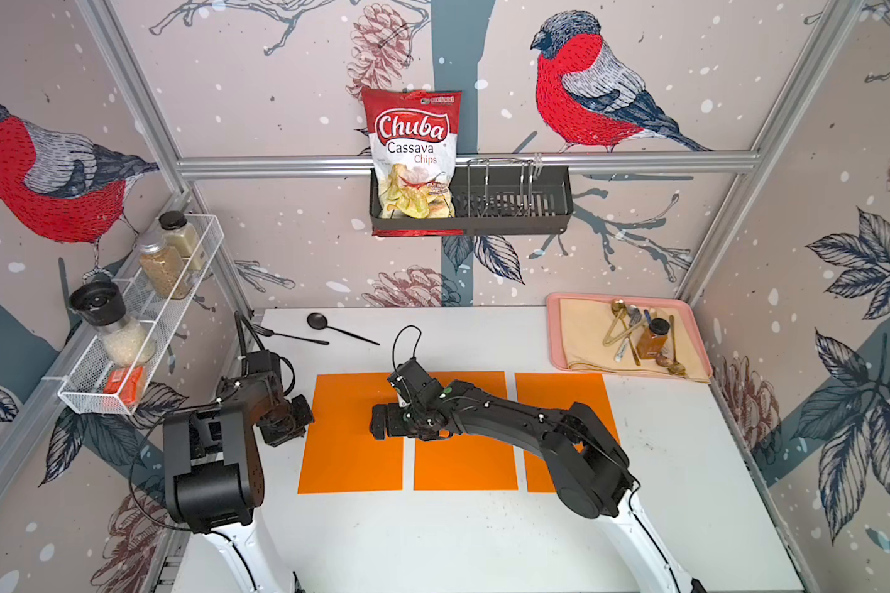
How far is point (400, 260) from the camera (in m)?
1.178
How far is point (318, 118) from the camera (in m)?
0.906
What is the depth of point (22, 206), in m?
0.629
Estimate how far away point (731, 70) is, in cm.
84.2
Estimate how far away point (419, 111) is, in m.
0.827
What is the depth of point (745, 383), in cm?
102.5
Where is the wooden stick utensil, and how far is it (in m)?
(674, 359), 1.106 m
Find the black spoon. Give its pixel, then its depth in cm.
(317, 320), 118.7 cm
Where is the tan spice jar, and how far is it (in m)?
(179, 232), 0.815 m
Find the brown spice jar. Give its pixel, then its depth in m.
(161, 265), 0.763 m
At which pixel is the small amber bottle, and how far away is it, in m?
(651, 342), 1.069 m
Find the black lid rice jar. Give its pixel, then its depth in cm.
(100, 305), 64.3 cm
